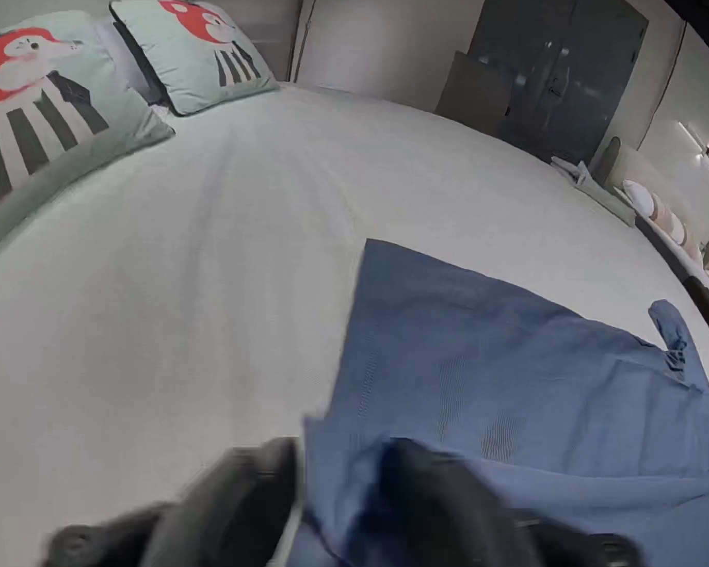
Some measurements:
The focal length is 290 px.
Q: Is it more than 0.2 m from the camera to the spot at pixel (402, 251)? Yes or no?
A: Yes.
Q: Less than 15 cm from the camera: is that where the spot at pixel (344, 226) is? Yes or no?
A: No.
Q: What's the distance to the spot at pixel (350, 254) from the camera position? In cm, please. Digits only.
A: 23.5
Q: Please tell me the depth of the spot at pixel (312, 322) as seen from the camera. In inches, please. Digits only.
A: 7.1
